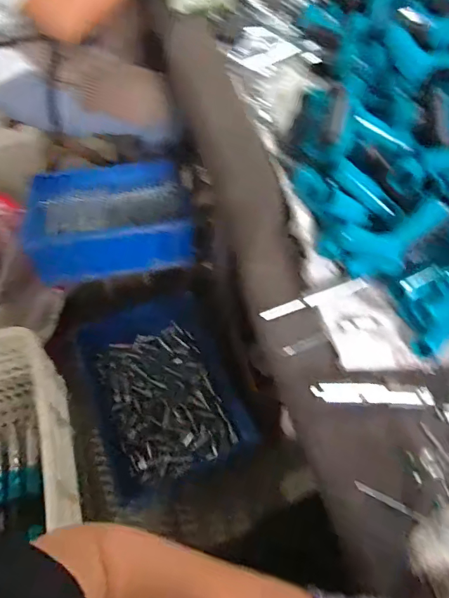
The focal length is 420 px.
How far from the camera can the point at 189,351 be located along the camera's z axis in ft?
3.516

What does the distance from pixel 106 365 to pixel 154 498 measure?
0.315m

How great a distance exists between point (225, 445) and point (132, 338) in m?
0.341

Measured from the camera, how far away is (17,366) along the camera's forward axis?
91.5 centimetres

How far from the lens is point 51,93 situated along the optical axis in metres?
0.996

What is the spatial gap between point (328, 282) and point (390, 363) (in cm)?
12.5

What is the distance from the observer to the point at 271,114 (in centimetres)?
68.6

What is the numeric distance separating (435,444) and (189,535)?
2.041ft

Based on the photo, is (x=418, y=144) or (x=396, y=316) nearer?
(x=396, y=316)

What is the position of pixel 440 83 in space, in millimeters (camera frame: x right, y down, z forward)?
(296, -296, 556)

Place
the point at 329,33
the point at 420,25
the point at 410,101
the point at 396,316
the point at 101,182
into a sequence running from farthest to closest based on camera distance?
the point at 101,182 > the point at 329,33 > the point at 420,25 > the point at 410,101 > the point at 396,316

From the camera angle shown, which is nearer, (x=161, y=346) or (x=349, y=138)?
(x=349, y=138)

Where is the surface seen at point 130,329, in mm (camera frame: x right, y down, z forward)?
(-236, 75, 1064)

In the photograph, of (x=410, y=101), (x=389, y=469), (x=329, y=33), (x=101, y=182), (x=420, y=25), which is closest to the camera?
(x=389, y=469)

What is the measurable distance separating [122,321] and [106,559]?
2.455ft

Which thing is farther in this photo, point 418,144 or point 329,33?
point 329,33

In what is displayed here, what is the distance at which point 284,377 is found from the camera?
0.490 m

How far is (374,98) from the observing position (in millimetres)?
608

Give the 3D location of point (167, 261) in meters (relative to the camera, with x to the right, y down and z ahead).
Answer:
(-0.122, -0.081, 0.893)

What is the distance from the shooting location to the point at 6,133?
142.2cm

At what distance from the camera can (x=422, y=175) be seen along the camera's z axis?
53.2 centimetres

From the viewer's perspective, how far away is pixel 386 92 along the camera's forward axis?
0.597 meters

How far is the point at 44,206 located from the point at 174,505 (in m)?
0.709
